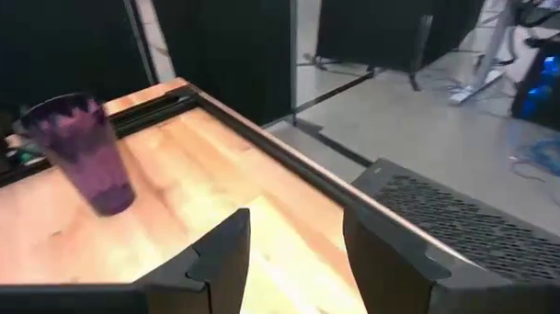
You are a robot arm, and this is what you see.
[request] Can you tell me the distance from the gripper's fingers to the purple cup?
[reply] 343 millimetres.
